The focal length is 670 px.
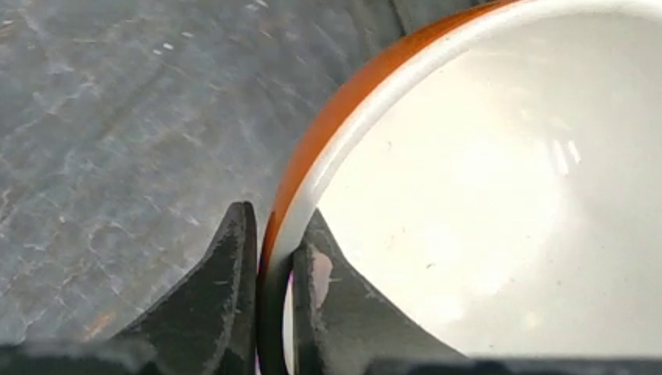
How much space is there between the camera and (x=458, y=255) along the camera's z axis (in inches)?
6.90

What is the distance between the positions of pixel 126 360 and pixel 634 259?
0.159m

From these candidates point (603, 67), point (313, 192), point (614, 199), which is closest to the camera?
point (313, 192)

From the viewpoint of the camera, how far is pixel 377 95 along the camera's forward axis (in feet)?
0.343

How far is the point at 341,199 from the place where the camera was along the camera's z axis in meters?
0.156

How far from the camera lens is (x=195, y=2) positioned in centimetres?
38.6

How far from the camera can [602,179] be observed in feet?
0.553

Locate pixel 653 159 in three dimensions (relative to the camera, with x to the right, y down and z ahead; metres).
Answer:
(0.074, -0.007, 0.159)

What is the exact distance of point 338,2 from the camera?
0.384 metres

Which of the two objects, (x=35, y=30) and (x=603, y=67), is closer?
(x=603, y=67)

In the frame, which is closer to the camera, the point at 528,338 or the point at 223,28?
the point at 528,338

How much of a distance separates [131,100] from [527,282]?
28.3cm

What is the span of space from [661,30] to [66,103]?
1.138 ft

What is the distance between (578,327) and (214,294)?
0.113m

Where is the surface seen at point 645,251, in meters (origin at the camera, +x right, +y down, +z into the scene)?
(0.075, 0.015, 0.168)

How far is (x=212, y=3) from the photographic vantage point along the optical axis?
1.267 feet

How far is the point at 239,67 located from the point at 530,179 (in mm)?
248

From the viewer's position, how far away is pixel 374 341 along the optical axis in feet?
0.258

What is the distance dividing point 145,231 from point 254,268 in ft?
1.002

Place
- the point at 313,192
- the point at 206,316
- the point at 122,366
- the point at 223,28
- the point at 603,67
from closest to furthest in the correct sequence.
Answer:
1. the point at 122,366
2. the point at 206,316
3. the point at 313,192
4. the point at 603,67
5. the point at 223,28

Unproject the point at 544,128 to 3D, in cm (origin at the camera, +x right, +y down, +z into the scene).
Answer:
(5.1, -1.5, 16.6)

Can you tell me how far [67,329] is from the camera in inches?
15.80
